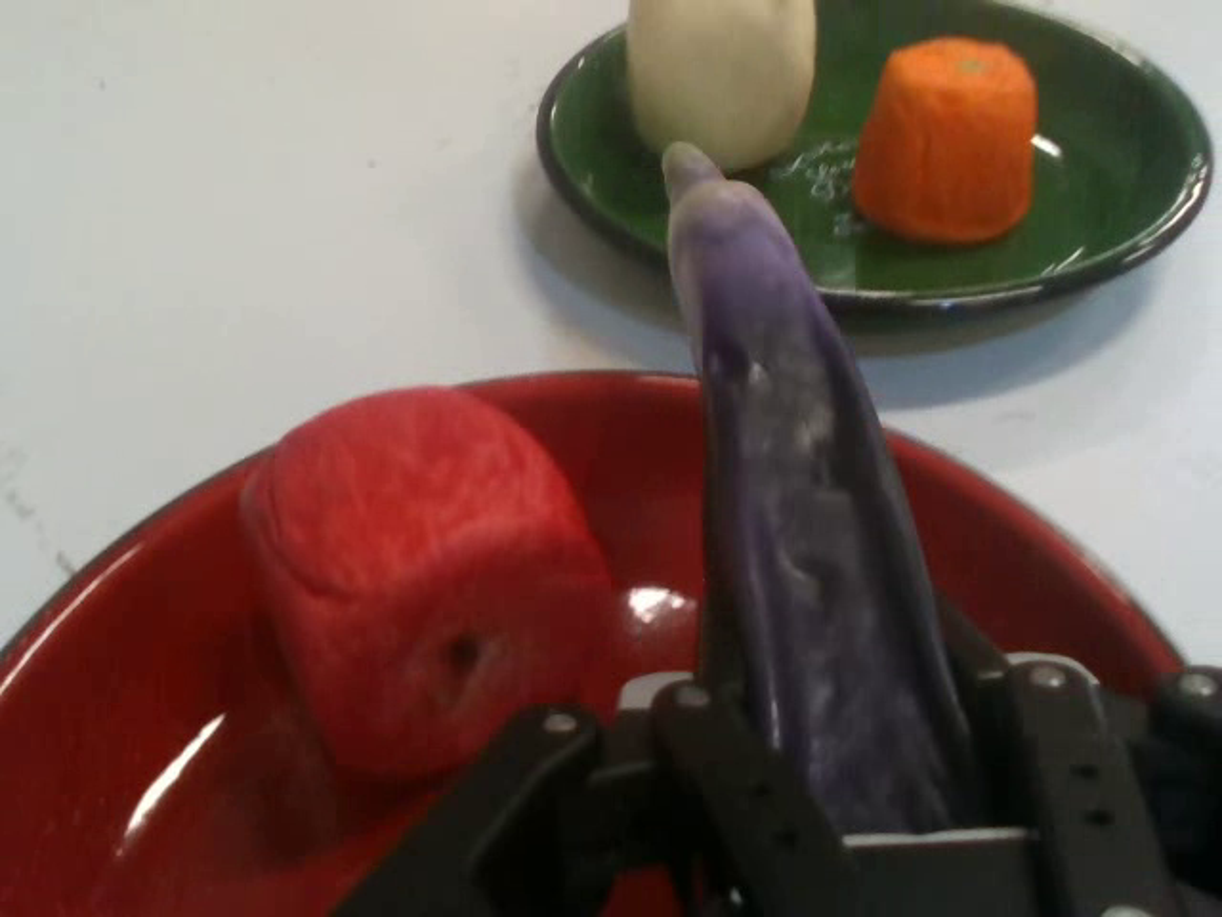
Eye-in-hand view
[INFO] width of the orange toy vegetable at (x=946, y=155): 0.054m.
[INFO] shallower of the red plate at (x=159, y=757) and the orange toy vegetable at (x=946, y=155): The red plate.
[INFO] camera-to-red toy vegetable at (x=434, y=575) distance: 0.213m.
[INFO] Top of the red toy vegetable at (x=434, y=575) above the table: 0.064m.
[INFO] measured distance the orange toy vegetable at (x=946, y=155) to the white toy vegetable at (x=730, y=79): 0.075m.
